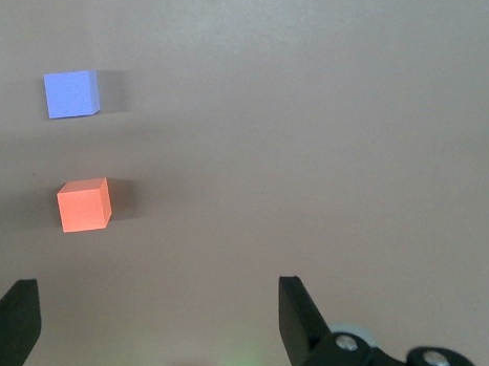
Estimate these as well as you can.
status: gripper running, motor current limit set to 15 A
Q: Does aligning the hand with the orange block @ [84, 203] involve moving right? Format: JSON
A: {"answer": false}
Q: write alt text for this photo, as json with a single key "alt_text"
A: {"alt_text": "a blue block and an orange block on a plain grey surface, with black gripper fingers at the bottom edge"}
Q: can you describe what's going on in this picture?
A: two small blocks, one blue and one orange, sit on a plain grey surface on the left side of the view. black gripper fingers poke in from the bottom edge, and the rest of the surface is mostly empty.
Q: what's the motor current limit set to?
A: the motor current limit is set to 15 A.
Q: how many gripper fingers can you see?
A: two
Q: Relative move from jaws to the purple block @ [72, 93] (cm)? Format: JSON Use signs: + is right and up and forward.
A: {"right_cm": -13.9, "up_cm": 7.3, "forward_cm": 39.8}
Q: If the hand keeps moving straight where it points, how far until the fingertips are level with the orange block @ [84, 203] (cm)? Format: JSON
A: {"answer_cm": 40.7}
